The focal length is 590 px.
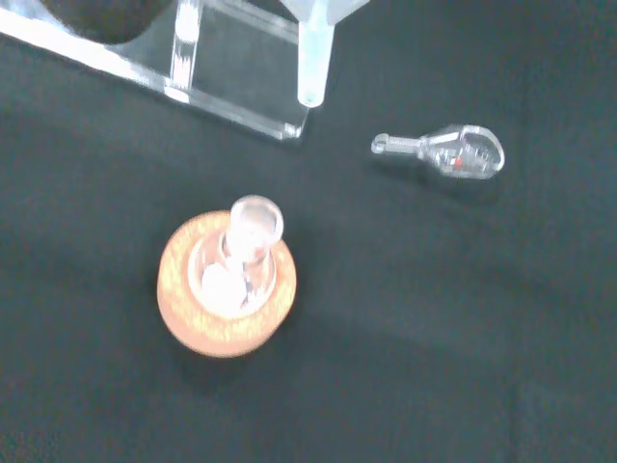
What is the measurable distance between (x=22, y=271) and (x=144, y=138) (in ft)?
0.38

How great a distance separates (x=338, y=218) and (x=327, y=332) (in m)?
0.08

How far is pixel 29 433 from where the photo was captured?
30.4cm

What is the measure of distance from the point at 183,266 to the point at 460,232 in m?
0.21

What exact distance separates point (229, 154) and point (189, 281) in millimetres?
116

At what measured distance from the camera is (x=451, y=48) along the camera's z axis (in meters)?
0.52

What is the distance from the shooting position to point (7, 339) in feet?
1.05

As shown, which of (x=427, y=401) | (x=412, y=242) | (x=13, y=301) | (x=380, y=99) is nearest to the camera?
(x=13, y=301)

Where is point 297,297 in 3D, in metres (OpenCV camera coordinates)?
(-0.009, 0.042, 0.377)

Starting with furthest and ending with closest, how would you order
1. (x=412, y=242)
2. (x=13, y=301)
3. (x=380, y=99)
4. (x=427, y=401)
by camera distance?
(x=380, y=99) > (x=412, y=242) > (x=427, y=401) > (x=13, y=301)

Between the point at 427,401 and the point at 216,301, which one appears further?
the point at 427,401

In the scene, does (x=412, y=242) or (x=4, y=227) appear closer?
(x=4, y=227)

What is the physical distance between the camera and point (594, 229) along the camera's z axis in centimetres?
47.6

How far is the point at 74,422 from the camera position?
1.024ft

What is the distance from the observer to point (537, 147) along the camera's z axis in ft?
1.63

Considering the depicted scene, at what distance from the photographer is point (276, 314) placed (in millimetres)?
339

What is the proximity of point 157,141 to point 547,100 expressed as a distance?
34.0cm

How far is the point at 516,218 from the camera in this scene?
1.498 feet

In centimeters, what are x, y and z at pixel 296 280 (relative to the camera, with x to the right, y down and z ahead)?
(-1.0, 3.1, 38.2)

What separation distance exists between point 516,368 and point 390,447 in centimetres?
10.8

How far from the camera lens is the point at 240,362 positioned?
349mm

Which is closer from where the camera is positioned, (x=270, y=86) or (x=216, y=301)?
(x=216, y=301)

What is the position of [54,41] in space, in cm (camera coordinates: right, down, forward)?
(-17.4, -13.0, 40.4)
